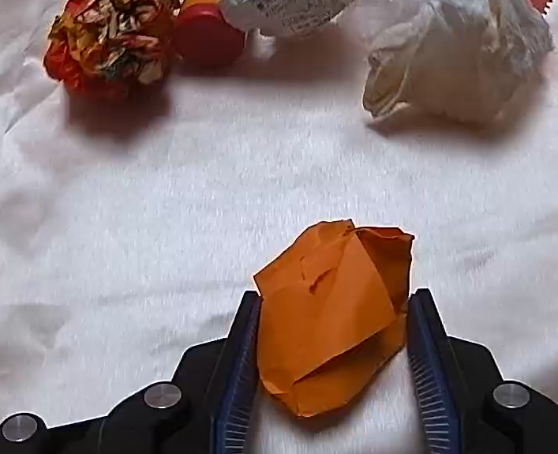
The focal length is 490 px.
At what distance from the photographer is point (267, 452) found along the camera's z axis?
0.116 meters

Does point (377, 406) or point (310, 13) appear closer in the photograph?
point (377, 406)

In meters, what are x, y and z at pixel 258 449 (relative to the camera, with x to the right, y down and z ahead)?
(-0.007, 0.057, 0.116)

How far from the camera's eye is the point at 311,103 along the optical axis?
16.7 cm

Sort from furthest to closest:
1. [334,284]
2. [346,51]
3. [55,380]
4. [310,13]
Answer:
[346,51]
[310,13]
[55,380]
[334,284]

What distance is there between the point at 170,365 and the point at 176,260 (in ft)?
0.103

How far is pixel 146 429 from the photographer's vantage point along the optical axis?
0.075 meters

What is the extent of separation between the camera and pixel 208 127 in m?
0.164

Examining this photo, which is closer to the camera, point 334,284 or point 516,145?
point 334,284

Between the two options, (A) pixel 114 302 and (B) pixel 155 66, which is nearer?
(A) pixel 114 302

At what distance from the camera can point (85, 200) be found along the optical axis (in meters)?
0.152

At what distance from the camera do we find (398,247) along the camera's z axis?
0.378 feet

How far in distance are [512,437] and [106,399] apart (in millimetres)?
102

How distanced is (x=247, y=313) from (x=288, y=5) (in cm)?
9.8

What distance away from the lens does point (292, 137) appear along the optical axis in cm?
16.1

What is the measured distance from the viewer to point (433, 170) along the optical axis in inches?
6.05

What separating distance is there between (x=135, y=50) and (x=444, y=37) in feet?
0.319

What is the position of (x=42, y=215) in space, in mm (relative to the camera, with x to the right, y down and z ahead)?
(-80, -2, 149)

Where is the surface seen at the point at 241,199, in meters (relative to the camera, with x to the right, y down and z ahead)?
(-0.012, -0.008, 0.151)

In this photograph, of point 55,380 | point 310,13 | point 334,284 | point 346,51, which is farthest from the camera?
point 346,51

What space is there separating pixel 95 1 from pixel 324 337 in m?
0.124

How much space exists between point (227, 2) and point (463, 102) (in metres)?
0.086

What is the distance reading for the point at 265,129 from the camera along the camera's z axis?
163 millimetres
